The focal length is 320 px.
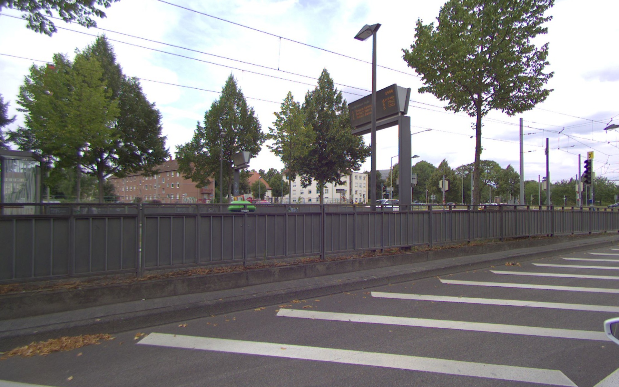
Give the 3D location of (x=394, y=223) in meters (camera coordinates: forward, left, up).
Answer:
(6.60, -1.71, -0.54)

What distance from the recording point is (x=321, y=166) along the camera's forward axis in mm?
32357

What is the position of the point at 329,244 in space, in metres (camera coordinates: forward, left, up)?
(5.69, -0.31, -0.84)

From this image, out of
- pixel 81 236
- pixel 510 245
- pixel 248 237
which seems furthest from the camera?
pixel 510 245

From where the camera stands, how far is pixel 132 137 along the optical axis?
23495 millimetres

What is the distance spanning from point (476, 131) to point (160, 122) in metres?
25.4

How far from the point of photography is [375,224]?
6323mm

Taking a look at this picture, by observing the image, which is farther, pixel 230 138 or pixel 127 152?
pixel 230 138

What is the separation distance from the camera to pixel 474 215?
7.99 m

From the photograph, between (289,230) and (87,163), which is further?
(87,163)

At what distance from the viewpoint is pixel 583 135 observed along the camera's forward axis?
1821cm

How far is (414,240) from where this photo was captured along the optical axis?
268 inches

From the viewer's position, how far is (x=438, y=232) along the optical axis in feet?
23.9

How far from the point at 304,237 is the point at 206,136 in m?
24.2

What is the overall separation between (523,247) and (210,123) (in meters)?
23.2

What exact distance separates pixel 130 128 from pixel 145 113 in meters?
1.63

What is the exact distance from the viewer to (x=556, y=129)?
27.0m

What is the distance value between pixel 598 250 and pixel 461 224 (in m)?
4.67

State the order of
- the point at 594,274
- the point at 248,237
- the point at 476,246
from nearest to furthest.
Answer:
the point at 248,237
the point at 594,274
the point at 476,246

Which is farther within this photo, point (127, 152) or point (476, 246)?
point (127, 152)

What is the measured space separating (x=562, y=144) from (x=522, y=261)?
25.7 m

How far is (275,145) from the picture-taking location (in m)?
18.6

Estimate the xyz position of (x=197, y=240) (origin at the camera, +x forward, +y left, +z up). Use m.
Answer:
(4.54, 1.63, -0.62)
